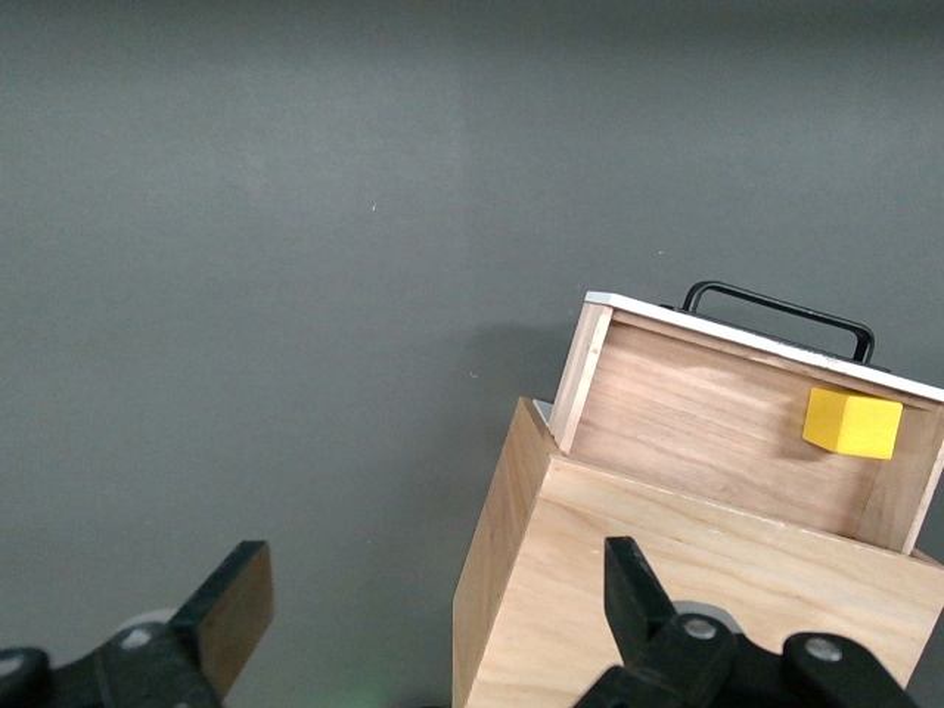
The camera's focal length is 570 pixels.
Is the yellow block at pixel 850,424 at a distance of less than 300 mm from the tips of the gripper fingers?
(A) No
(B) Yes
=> A
